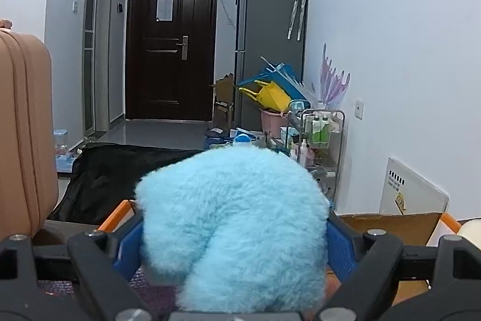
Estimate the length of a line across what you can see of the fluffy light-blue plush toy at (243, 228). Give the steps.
Real size ≈ 6.8 cm
Endpoints: (142, 228), (326, 228)
Size in the image = 326 - 142 = 184 px
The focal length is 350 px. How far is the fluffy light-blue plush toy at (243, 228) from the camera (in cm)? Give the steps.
Depth = focal length · real size / size in the image = 350 · 6.8 / 184 = 12.9 cm
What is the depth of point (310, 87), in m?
2.54
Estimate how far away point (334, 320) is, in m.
0.06
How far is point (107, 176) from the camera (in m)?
1.06
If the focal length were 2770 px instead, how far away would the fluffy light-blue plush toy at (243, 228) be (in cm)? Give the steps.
Depth = focal length · real size / size in the image = 2770 · 6.8 / 184 = 102.4 cm
